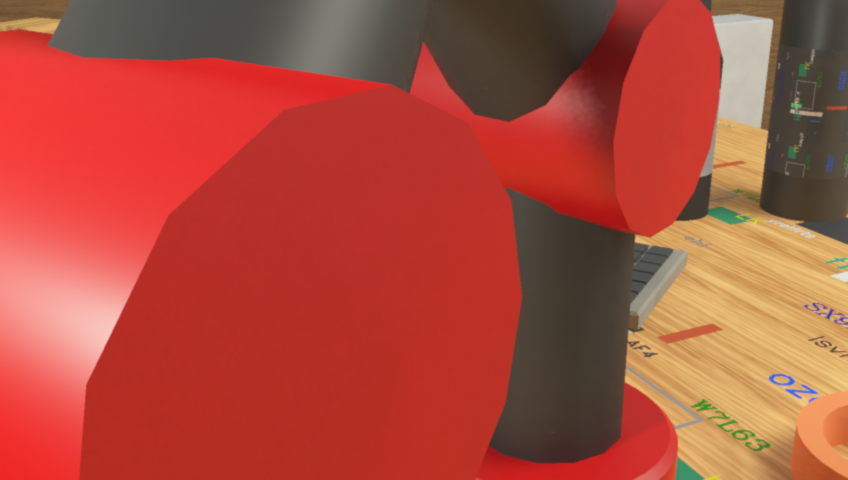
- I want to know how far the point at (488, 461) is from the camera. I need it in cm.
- 42.3 centimetres.
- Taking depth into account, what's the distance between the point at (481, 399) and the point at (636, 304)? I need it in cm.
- 47.3 centimetres.
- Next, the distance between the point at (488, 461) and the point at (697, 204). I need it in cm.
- 47.4 centimetres.
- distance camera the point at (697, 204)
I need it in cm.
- 82.5 centimetres.
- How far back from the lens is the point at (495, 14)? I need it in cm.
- 31.6 centimetres.
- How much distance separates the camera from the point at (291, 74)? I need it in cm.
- 14.6 centimetres.
